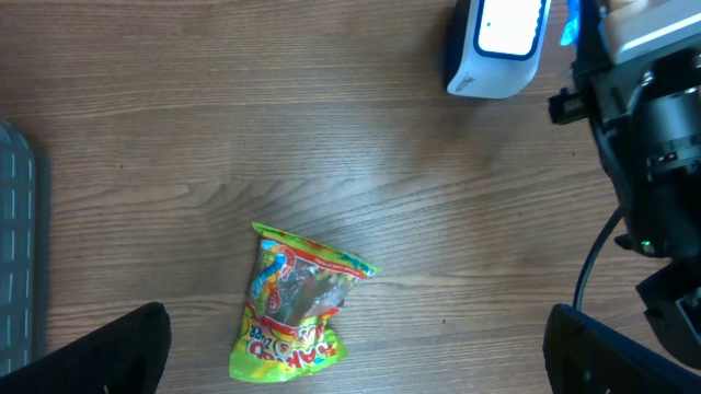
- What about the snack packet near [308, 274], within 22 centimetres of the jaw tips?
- no
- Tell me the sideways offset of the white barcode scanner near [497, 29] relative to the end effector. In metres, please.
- right: 0.155 metres
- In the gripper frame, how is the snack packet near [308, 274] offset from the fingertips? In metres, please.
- left: 0.045 metres, down: 0.160 metres, forward: 0.225 metres
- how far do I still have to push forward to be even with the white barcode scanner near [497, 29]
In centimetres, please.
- 34.7 centimetres
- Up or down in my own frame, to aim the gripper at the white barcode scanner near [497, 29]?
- up
